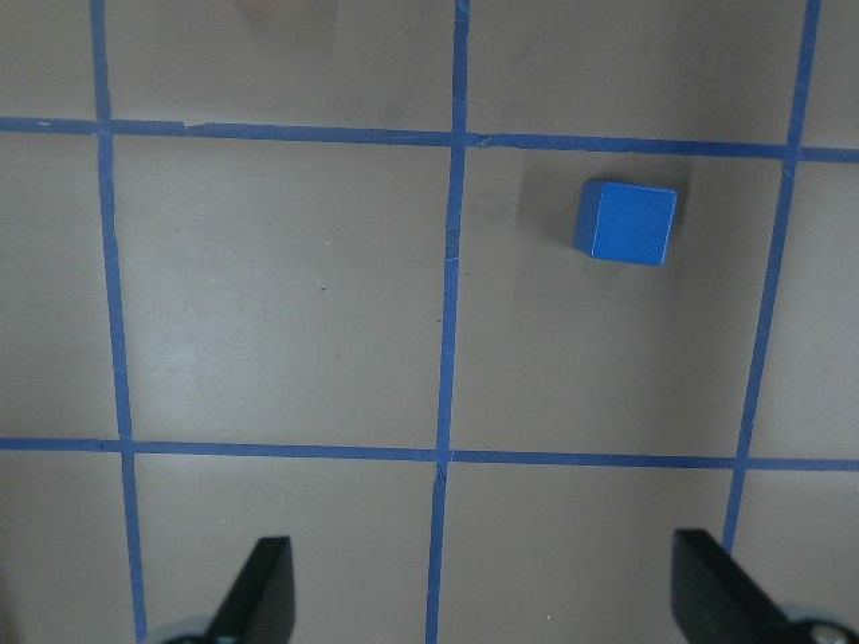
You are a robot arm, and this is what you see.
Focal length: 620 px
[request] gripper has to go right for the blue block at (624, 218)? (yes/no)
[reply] yes
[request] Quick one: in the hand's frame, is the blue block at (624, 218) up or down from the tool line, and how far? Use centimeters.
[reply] Move 9.7cm up.
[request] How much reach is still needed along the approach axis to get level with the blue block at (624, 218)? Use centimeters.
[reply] That'd be 25.6cm.
